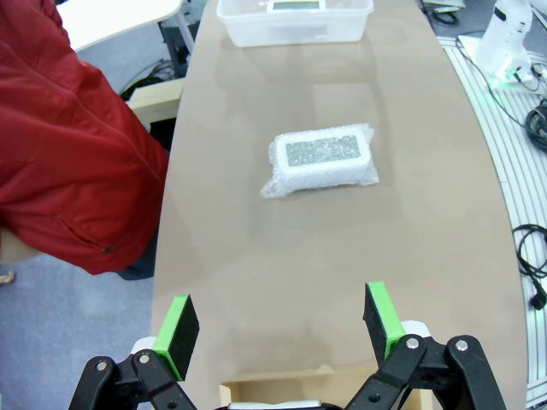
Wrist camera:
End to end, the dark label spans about 108 mm.
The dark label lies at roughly 446 mm from the camera.
